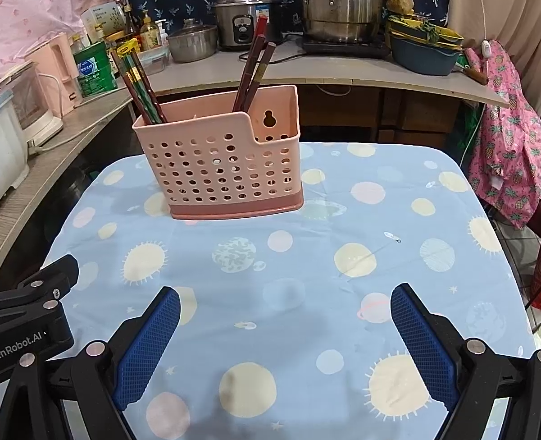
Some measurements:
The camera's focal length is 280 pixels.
1. Which is at a greater distance from the camera, pixel (175, 52) or pixel (365, 438)?
Pixel (175, 52)
2. Which is at a greater distance from the camera, pixel (511, 289) or pixel (135, 29)?
Pixel (135, 29)
3. Which is at a greater distance from the camera, pixel (325, 126) or pixel (165, 331)?
Pixel (325, 126)
4. depth from camera for pixel (467, 126)
Use mm.
Roughly 733 mm
